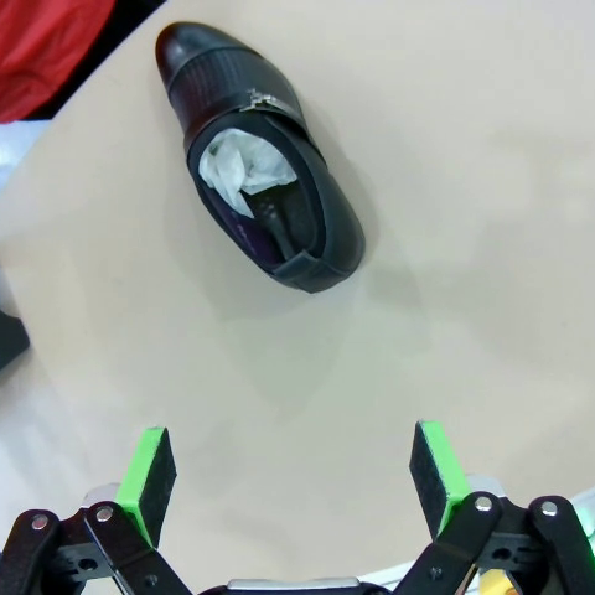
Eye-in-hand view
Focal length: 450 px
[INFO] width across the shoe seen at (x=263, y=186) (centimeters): 8.6
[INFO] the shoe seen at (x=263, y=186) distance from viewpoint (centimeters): 33.4
